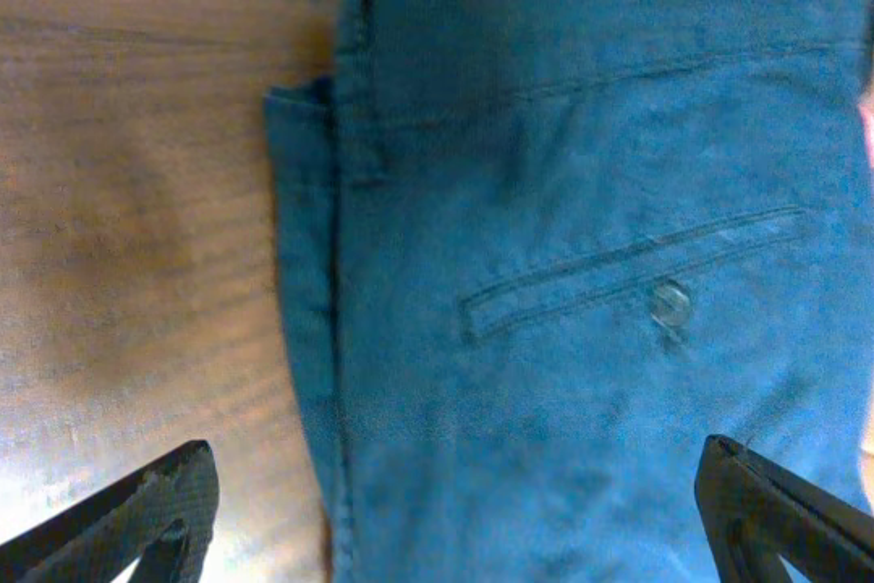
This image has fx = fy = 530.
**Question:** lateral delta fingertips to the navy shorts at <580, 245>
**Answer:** right: 0.042 m

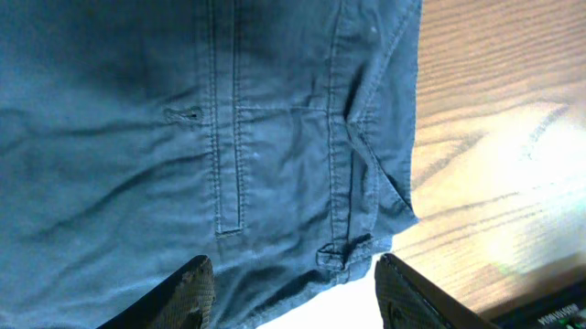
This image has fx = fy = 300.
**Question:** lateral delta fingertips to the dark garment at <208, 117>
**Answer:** left: 0.052 m

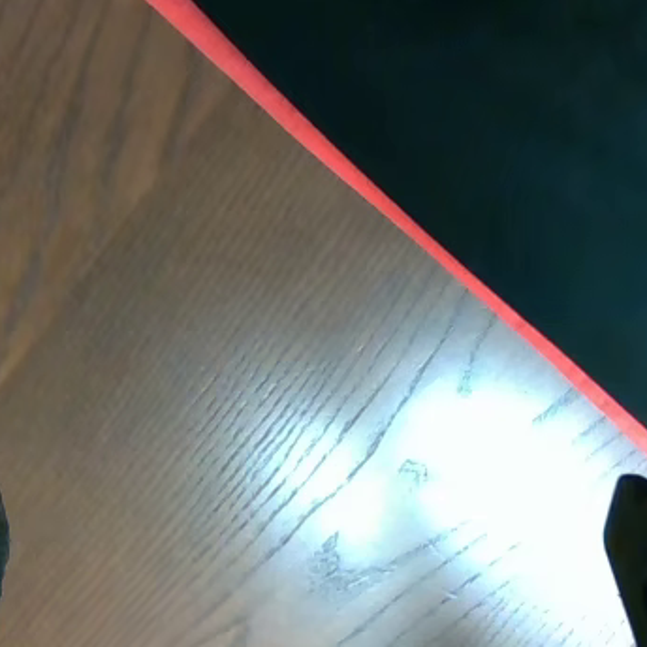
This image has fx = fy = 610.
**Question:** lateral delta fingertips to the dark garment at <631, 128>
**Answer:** right: 0.141 m

